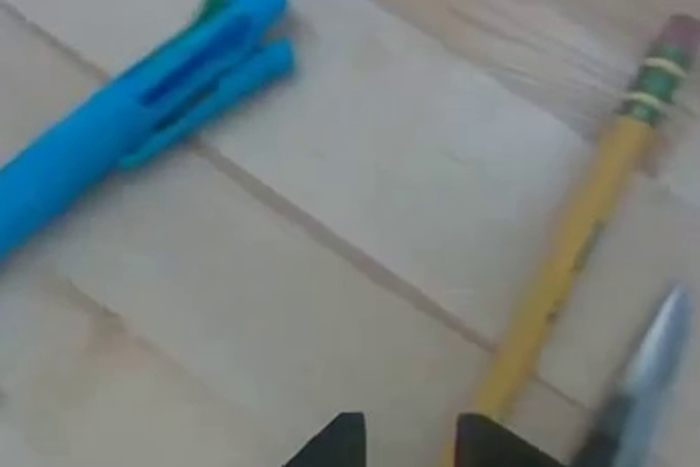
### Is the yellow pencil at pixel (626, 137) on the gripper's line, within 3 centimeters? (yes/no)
No

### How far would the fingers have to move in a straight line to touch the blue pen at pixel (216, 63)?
3.4 inches from the fingertips.

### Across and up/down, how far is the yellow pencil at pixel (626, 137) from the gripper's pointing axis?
Go 1.7 inches to the right and 1.8 inches up.

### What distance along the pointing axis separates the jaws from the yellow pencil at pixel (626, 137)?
About 1.4 inches along the axis.

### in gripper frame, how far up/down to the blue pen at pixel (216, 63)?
The gripper's vertical error to the blue pen at pixel (216, 63), expressed in its own frame, is 2.3 inches up.

